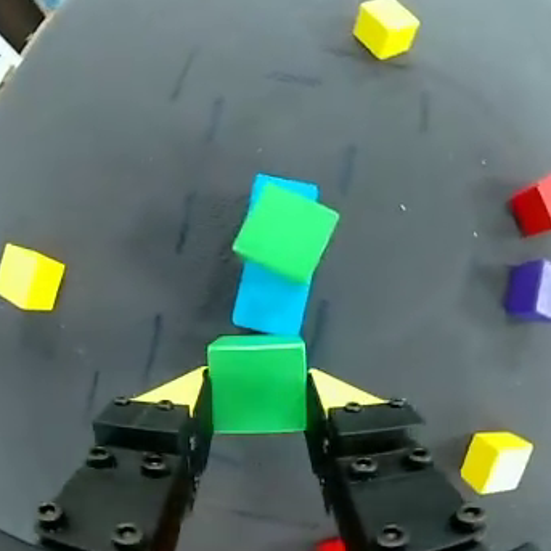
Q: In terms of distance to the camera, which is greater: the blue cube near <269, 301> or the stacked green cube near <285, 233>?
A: the blue cube
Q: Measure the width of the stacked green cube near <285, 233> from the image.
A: ~3.0 centimetres
